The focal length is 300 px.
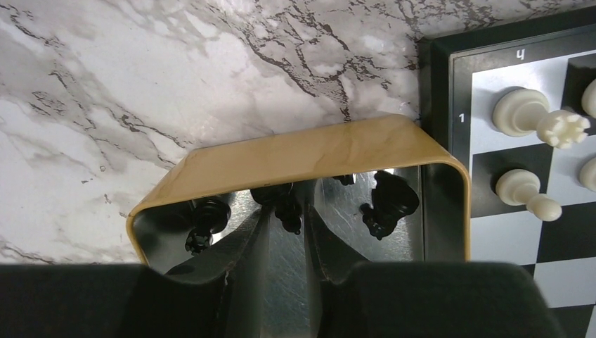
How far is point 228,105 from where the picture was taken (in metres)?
0.136

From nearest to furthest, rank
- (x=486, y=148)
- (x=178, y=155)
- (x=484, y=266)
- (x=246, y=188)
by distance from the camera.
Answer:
(x=484, y=266) → (x=246, y=188) → (x=486, y=148) → (x=178, y=155)

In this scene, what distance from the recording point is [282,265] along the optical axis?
17.0 cm

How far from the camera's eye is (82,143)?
5.74 inches

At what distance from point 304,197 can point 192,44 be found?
0.273 ft

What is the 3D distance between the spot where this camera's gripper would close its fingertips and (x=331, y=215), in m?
0.023

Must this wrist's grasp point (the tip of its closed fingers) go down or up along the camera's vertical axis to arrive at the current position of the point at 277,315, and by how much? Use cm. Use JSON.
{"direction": "down", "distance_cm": 6.9}

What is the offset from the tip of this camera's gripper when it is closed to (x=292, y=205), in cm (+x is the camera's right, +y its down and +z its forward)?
(0.3, -0.3, -0.3)

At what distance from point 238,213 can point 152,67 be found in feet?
0.255

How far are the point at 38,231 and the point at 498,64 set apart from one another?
23.8 centimetres

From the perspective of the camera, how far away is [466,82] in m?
0.112

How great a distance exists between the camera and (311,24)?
0.397 ft

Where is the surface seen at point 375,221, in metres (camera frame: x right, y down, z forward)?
(0.036, 0.023, 0.147)

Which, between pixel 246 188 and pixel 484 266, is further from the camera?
pixel 246 188

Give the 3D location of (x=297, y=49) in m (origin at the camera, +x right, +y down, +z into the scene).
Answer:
(-0.001, -0.051, 0.125)

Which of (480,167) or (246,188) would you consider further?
(480,167)

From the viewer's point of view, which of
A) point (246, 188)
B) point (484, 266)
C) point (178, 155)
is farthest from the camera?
point (178, 155)

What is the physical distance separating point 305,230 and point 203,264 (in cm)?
5.6

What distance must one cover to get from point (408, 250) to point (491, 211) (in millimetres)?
45

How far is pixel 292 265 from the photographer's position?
0.555 feet

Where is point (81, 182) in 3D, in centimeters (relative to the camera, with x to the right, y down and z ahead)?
(-11.3, 0.5, 15.5)

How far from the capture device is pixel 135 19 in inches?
4.83

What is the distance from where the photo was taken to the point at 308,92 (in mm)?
132

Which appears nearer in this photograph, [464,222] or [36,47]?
[464,222]

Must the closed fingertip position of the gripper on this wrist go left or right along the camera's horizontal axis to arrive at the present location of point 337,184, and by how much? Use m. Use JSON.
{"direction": "right", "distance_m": 0.025}

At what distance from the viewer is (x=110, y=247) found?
0.172 metres

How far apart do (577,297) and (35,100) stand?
11.01 inches
